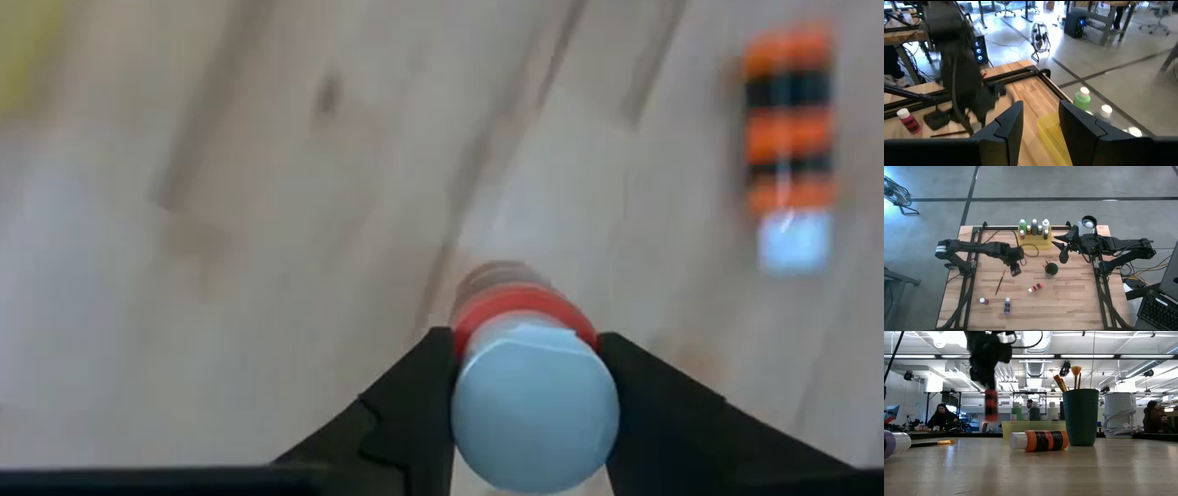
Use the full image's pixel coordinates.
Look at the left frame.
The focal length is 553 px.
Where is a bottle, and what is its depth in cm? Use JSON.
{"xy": [532, 397], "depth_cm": 8.4}
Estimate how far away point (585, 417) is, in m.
0.085
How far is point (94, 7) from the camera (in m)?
0.211
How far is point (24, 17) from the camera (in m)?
0.206
